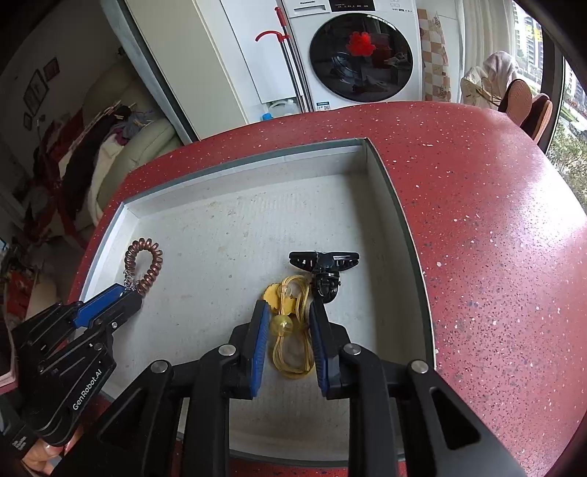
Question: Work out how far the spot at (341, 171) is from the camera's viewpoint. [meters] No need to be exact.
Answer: 0.19 meters.

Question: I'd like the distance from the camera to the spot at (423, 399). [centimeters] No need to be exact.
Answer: 4 centimeters.

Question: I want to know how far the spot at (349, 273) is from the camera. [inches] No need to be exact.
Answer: 6 inches.

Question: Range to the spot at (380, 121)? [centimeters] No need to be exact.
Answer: 24 centimeters.

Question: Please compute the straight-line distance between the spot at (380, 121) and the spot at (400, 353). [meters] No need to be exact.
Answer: 0.26 meters.

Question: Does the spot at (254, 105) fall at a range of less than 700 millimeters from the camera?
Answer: No.

